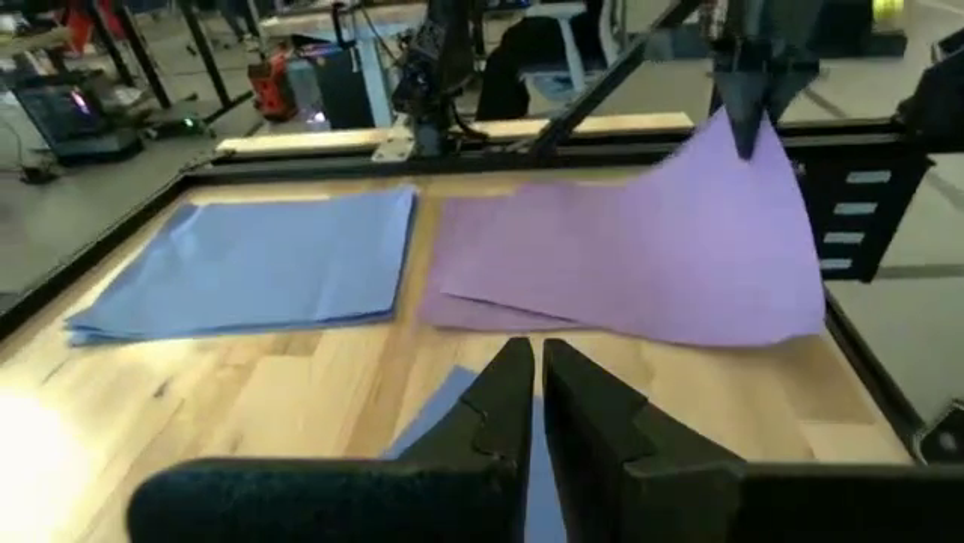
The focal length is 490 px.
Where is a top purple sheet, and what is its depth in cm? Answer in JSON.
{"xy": [648, 248], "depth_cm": 48.0}
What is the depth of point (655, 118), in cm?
72.5
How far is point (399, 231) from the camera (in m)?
0.546
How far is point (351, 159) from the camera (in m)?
0.689
